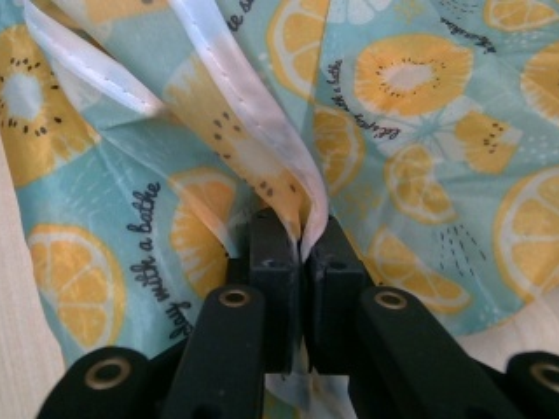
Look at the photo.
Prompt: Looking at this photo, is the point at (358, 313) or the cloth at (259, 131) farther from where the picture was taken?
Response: the cloth at (259, 131)

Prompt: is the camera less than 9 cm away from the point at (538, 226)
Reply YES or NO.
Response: NO

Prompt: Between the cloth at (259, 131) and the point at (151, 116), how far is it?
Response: 2.7 cm

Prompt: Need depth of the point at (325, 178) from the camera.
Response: 13.4 cm

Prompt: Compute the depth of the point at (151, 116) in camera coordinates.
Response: 8.9 cm

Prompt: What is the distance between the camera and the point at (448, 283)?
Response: 11.4 cm

